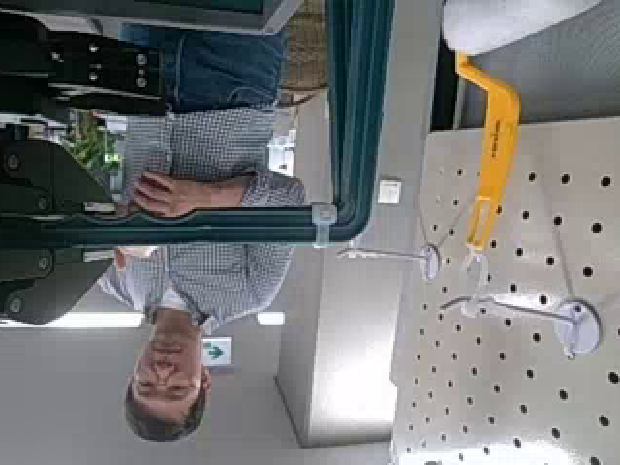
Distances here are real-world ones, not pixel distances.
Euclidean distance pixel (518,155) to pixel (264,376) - 348.9 centimetres
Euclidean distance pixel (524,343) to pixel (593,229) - 10.2 centimetres
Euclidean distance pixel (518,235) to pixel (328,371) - 234.5 centimetres
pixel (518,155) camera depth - 34.2 centimetres
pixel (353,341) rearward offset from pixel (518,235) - 215.5 centimetres
